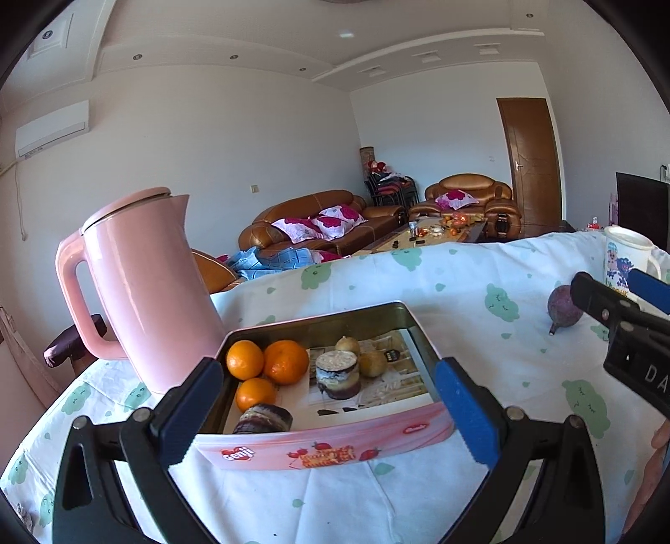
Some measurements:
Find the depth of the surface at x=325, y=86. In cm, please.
342.4 centimetres.
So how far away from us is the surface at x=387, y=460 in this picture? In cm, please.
14.8 centimetres.
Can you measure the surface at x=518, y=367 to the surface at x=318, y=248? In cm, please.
200.0 centimetres.
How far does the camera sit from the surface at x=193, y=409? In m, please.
0.075 metres.
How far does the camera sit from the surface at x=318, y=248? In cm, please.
212.9 centimetres.
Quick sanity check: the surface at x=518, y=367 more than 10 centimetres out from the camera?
Yes.
